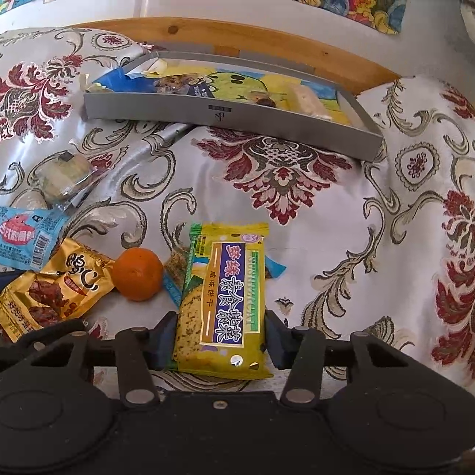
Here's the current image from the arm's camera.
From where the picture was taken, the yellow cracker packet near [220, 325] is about 136 mm away.
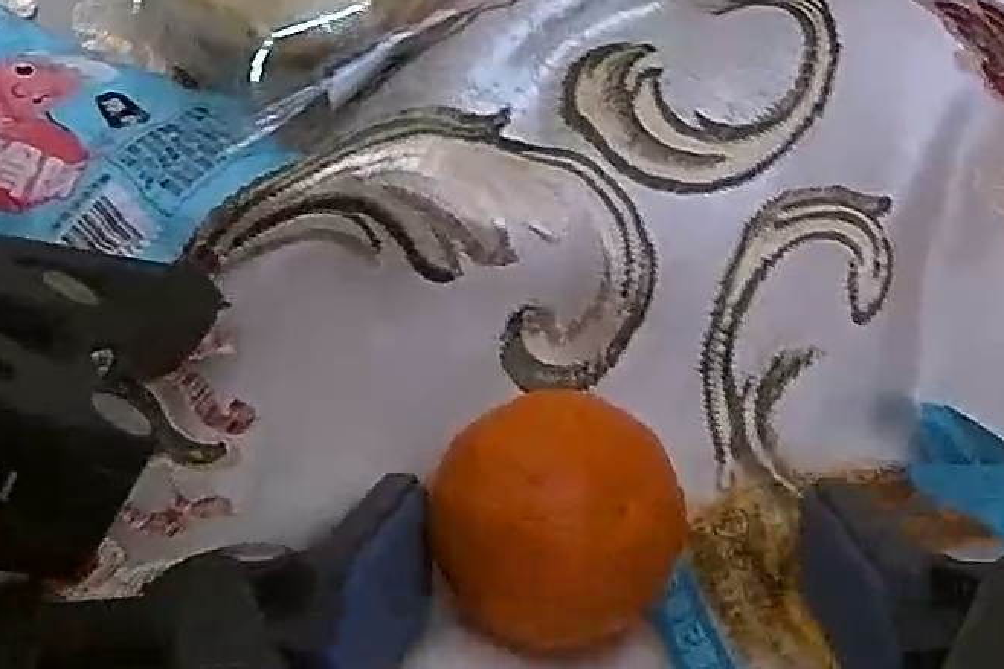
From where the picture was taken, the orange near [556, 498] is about 149 mm away.
